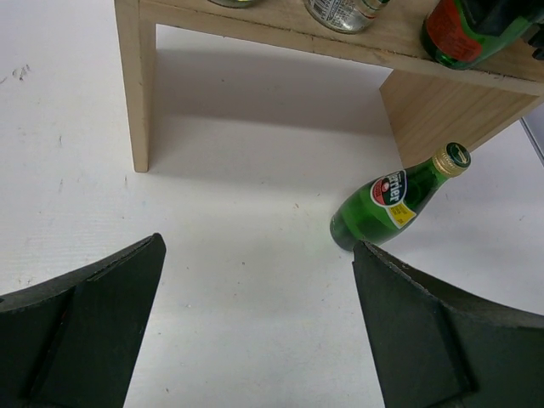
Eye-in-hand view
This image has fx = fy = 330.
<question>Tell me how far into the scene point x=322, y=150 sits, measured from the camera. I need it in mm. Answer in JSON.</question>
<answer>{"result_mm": 477}</answer>
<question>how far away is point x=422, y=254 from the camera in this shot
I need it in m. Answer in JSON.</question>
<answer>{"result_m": 0.454}</answer>
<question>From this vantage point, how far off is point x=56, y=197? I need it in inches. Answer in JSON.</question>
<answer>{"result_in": 13.5}</answer>
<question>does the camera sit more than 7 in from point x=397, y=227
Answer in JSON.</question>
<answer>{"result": true}</answer>
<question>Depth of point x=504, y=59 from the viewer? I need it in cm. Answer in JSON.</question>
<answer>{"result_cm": 30.8}</answer>
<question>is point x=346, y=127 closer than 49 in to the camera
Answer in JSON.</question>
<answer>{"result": true}</answer>
